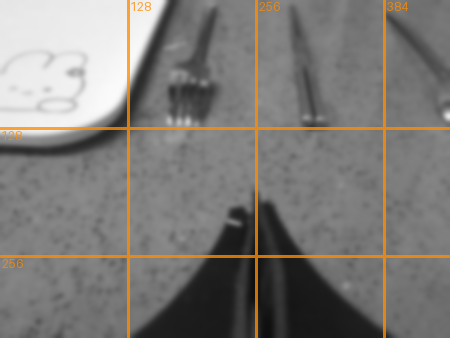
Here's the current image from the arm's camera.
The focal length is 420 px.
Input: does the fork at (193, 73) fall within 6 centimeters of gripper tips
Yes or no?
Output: no
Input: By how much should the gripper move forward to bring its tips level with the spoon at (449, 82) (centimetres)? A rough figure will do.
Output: 18 centimeters along the approach axis.
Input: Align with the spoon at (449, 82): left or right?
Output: Right, that's it.
